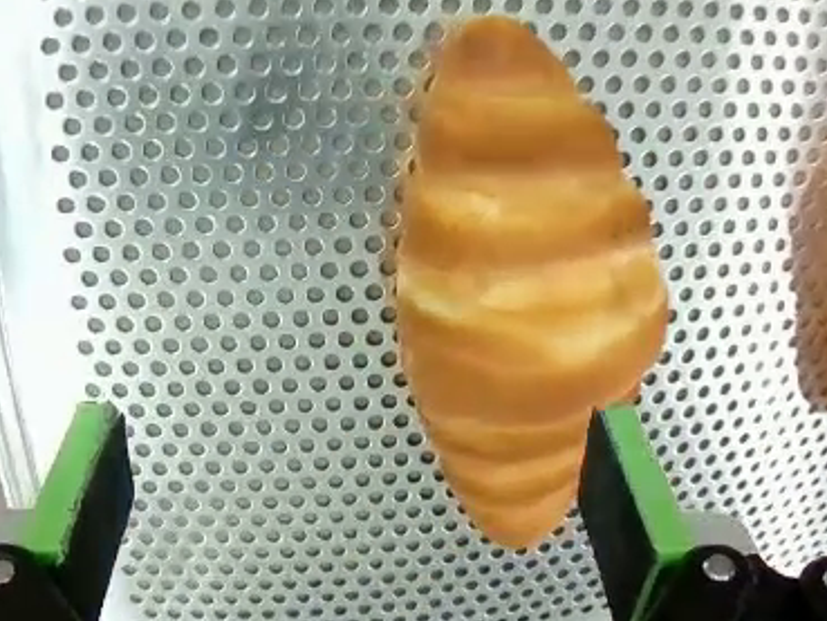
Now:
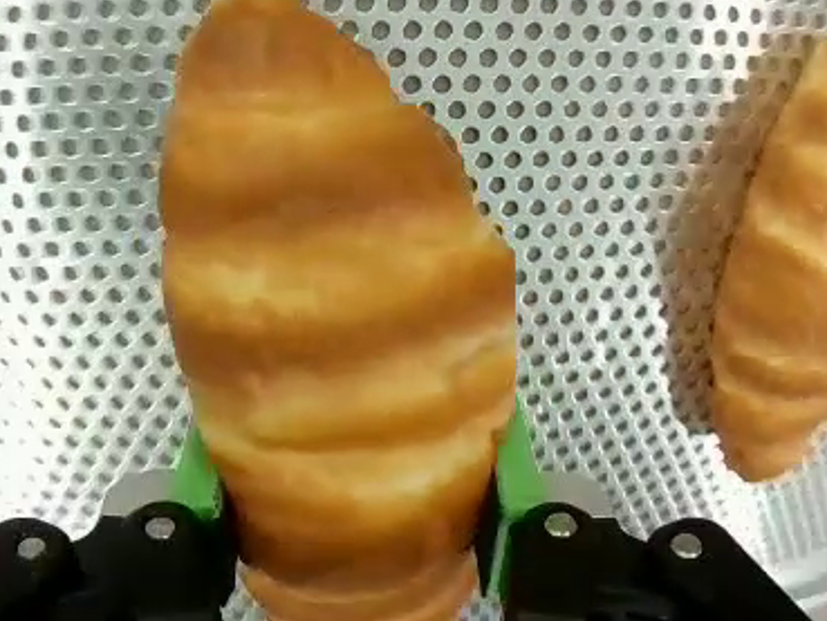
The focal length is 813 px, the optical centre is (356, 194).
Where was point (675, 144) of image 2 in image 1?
[806, 121]
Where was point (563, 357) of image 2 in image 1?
[703, 333]
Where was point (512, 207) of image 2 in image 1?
[659, 182]
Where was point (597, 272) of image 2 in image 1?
[736, 247]
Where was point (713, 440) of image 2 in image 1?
out of view
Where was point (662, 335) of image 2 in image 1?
[791, 309]
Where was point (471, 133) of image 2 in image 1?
[624, 109]
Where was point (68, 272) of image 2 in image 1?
[219, 250]
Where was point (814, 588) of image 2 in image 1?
out of view
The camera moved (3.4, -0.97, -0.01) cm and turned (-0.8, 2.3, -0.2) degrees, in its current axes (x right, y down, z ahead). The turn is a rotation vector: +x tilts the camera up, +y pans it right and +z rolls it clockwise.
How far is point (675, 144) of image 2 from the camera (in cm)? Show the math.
Match in image 1: (806, 121)
Lens distortion: too large to triangulate
Estimated depth ≈ 21.9 cm
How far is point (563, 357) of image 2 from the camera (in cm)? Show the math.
Match in image 1: (703, 333)
Lens distortion: too large to triangulate
Estimated depth ≈ 24.1 cm
